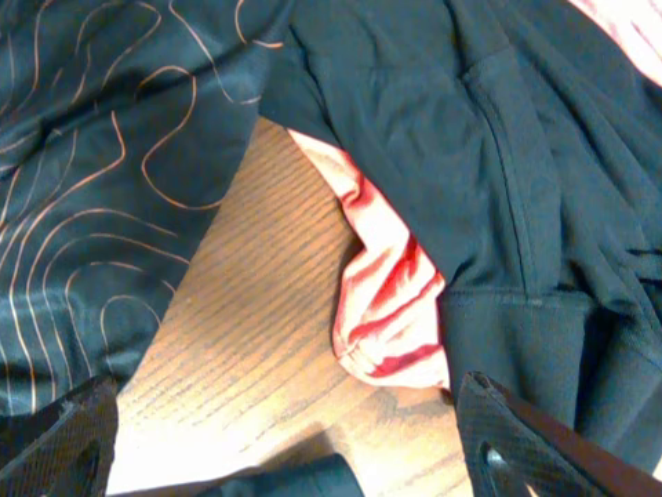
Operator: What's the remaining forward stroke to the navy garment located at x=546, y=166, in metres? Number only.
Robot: 0.154
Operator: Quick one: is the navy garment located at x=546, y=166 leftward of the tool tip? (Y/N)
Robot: N
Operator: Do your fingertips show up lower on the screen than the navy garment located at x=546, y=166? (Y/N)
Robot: Y
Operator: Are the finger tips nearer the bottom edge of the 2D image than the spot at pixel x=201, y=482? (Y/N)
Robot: N
